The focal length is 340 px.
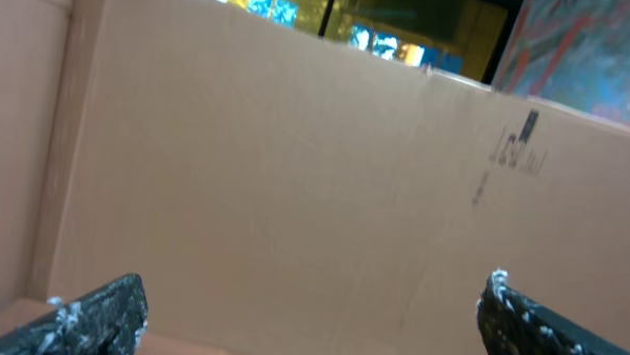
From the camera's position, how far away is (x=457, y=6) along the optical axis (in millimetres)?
2614

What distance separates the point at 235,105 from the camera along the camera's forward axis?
0.710 m

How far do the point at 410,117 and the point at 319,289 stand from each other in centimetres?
43.6

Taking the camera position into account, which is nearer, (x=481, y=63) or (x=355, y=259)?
(x=355, y=259)

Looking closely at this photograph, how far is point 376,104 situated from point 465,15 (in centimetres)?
244.8

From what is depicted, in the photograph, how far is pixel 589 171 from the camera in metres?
0.729

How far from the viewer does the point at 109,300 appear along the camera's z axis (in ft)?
0.260

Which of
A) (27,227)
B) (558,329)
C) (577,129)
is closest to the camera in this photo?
(558,329)

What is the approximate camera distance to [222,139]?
0.725 metres

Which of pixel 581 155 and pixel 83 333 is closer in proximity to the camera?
pixel 83 333

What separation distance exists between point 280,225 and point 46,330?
2.316 ft

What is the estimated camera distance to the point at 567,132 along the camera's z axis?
2.339ft

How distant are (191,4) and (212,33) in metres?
0.066

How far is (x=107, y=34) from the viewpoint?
2.242 feet

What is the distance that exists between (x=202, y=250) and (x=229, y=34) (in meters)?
0.469

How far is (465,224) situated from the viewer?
76.0cm

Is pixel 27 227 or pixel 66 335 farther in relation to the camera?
pixel 27 227

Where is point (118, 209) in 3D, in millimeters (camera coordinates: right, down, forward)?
(-437, 70, 760)

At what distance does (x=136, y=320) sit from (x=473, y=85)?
0.747 meters

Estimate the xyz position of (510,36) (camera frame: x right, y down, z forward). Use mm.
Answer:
(1334, -964, 2299)

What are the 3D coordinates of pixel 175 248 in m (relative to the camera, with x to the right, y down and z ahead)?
(-0.316, 0.160, 0.777)

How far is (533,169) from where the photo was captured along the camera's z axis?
0.731 m

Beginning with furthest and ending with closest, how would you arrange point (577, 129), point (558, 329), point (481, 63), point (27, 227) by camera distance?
point (481, 63) > point (27, 227) > point (577, 129) > point (558, 329)
